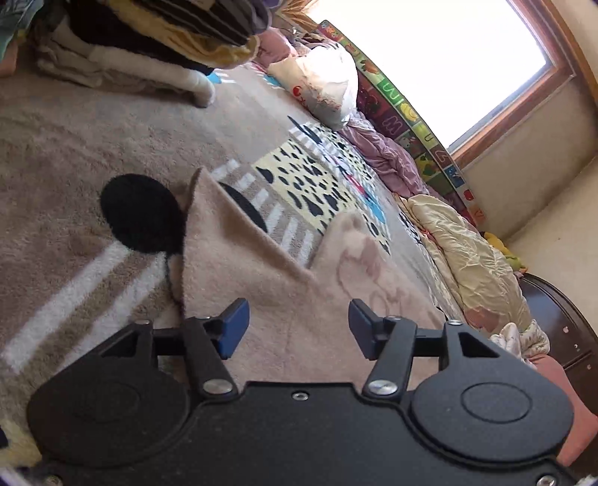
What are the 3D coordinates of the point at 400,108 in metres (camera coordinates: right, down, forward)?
(0.593, -0.784, 1.449)

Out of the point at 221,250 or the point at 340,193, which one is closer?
the point at 221,250

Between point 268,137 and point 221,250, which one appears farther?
point 268,137

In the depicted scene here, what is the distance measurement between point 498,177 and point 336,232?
1.80 m

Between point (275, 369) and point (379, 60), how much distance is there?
1.82 metres

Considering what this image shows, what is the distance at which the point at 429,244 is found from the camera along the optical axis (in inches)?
41.21

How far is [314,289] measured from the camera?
0.25 m

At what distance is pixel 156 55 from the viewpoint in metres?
0.21

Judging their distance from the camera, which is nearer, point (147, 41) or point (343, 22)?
point (147, 41)

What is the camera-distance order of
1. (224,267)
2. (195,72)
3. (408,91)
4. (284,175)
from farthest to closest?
(408,91) > (284,175) > (195,72) > (224,267)

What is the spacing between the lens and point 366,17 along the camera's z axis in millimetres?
1284

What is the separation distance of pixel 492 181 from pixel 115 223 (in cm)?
204.7

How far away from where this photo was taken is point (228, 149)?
0.31m

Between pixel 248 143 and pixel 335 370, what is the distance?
29.9 centimetres

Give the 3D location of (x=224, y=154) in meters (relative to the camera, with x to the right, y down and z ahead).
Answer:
(-0.085, -0.096, 0.292)

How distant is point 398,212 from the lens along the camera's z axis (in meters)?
1.02

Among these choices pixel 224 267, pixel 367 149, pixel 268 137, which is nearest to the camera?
pixel 224 267

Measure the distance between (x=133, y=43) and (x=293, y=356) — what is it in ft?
1.04

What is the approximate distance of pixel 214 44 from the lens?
0.25 m

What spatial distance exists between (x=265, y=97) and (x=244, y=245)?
1.689 feet

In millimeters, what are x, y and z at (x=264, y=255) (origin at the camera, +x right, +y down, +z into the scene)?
(-29, 11, 221)

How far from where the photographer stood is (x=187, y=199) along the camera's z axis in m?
0.21

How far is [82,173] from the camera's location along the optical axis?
136mm
